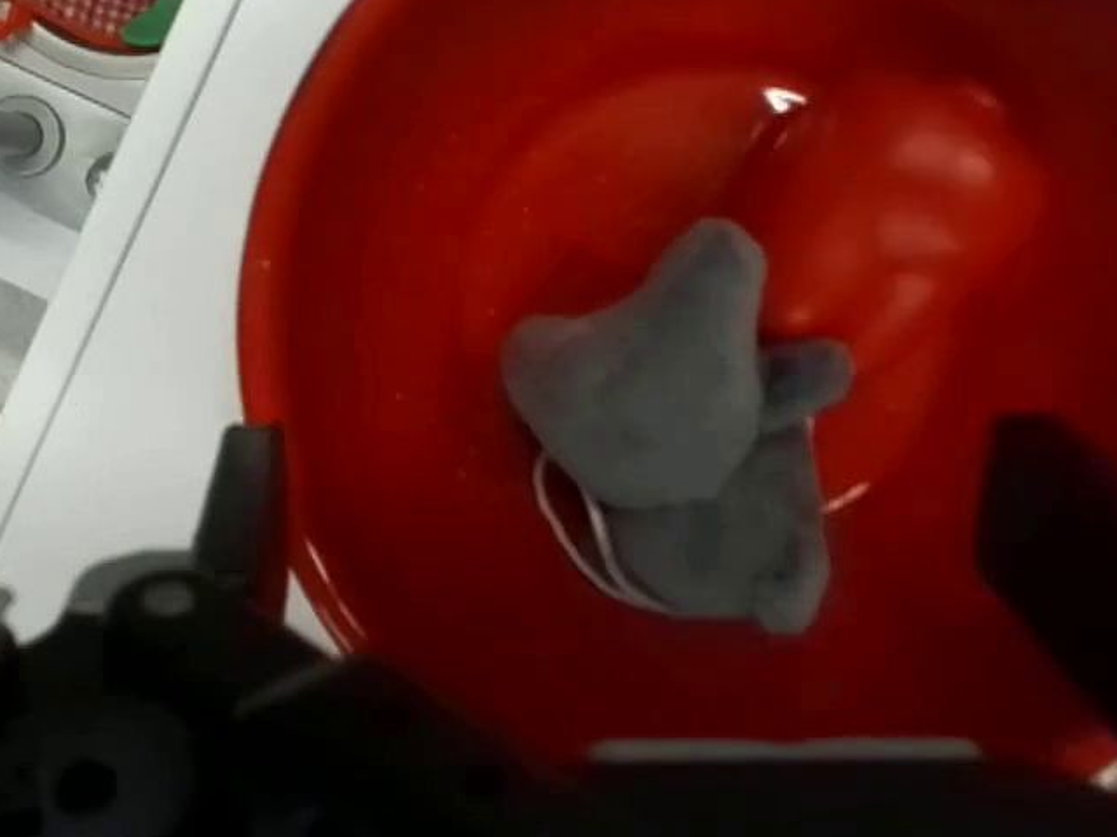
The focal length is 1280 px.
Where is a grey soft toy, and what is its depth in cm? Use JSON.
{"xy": [630, 379], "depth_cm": 21.0}
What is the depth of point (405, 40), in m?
0.192
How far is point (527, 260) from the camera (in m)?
0.239
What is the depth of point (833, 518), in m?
0.230
